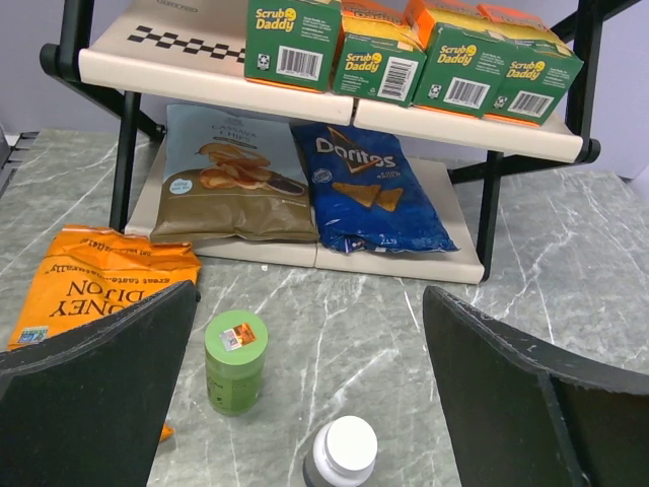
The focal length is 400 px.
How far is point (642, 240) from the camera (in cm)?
70.2
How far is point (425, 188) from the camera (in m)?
0.634
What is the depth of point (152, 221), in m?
0.476
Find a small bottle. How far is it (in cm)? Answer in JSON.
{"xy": [341, 461], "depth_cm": 28.4}
